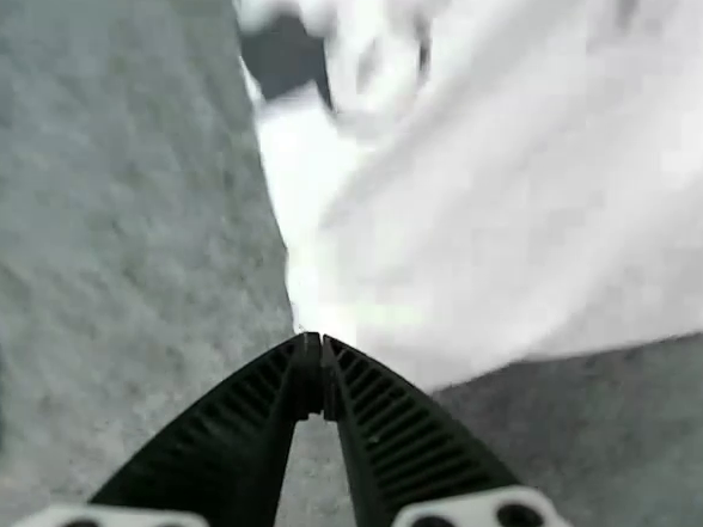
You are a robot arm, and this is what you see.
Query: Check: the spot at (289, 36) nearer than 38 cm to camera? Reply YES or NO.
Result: YES
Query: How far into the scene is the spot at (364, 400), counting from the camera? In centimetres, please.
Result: 10.6 cm
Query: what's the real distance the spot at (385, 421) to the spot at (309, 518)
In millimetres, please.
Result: 122 mm
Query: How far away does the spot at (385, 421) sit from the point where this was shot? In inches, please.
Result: 3.9 in
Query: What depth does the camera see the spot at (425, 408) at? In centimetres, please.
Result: 10.1 cm
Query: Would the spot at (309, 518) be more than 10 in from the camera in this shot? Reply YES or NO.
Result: NO
